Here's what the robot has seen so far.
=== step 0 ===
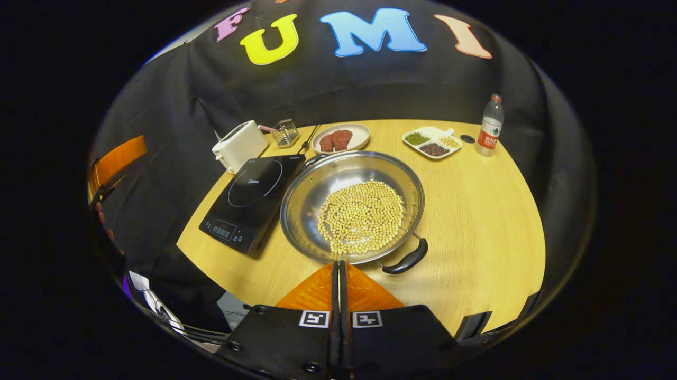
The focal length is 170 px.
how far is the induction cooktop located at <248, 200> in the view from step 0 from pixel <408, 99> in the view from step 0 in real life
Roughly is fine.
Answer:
69 cm
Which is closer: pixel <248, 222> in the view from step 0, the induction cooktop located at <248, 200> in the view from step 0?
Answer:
pixel <248, 222> in the view from step 0
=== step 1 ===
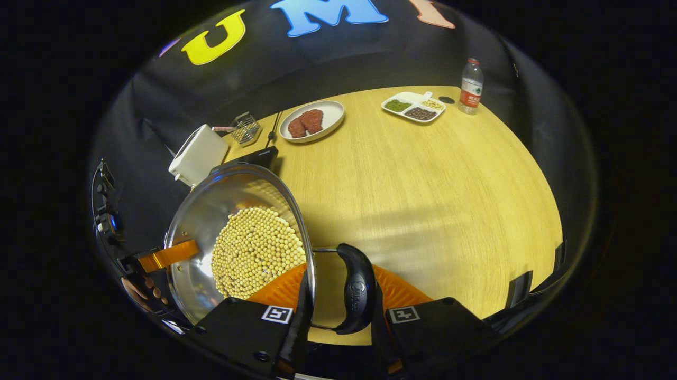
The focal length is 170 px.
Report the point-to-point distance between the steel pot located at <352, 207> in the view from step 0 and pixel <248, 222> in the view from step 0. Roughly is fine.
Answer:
24 cm
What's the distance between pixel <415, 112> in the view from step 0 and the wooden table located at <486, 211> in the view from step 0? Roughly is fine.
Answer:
52 cm
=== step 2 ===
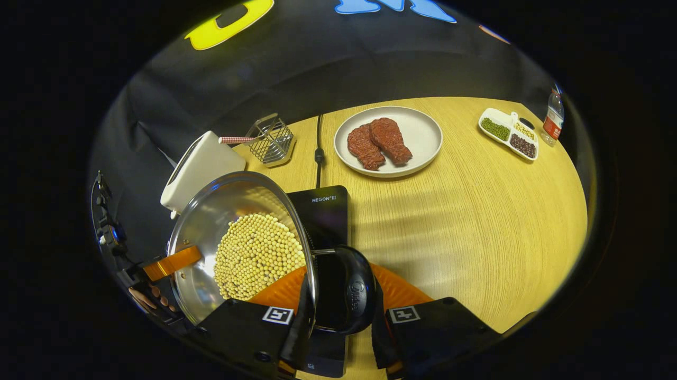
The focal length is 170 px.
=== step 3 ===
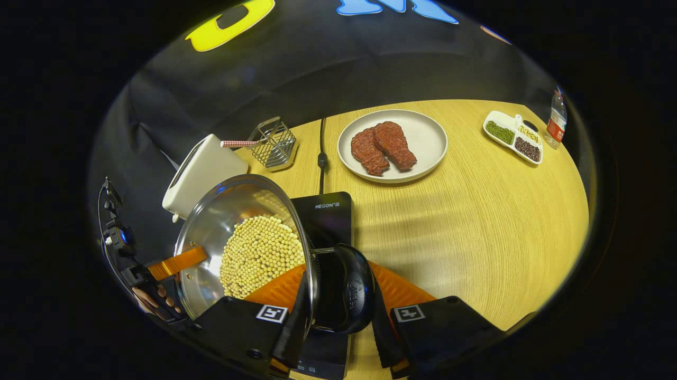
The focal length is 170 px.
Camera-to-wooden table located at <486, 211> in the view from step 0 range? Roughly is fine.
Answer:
26 cm
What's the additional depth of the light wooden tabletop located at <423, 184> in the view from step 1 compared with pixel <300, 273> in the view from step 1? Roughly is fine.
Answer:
16 cm
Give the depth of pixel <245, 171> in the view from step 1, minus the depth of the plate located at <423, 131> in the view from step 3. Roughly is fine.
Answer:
-12 cm
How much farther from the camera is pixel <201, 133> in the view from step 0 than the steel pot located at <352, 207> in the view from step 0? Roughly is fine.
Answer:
39 cm
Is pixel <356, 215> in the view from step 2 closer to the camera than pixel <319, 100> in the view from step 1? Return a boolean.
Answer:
true
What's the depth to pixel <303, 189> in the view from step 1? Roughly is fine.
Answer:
35 cm
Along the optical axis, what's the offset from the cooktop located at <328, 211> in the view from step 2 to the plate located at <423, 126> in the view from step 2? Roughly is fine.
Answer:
9 cm
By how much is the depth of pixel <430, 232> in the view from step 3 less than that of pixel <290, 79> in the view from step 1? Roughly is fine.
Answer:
28 cm
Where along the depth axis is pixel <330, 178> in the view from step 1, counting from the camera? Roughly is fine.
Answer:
35 cm
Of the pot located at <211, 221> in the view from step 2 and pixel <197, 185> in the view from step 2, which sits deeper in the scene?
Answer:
pixel <197, 185> in the view from step 2
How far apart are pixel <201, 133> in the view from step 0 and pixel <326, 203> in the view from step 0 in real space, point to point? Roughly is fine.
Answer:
103 cm
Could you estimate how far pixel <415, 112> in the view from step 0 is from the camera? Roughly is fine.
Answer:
57 cm
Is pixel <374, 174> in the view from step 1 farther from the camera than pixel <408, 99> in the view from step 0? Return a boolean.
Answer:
false
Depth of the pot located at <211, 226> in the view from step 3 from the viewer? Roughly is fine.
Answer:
21 cm
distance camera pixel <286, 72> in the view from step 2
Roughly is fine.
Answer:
33 cm
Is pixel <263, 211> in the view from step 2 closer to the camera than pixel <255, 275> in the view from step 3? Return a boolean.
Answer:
false
